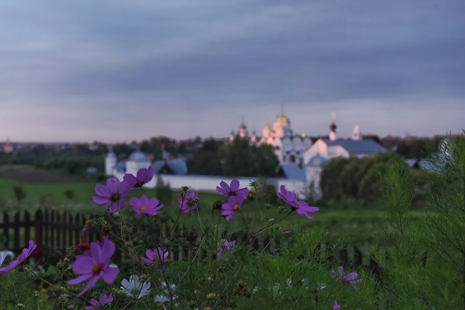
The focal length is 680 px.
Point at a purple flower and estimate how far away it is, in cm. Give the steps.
Location: (95, 265)
Opposite edges: (78, 295), (112, 241)
Span in pixels = √((112 − 78)² + (295 − 241)²) = 64 px
Physical span ≈ 7.5 cm
Depth = focal length × physical span / span in pixels = 680 × 7.5 / 64 = 79.7 cm
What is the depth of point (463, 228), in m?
0.80
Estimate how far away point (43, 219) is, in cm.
96.8
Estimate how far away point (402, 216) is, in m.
0.81
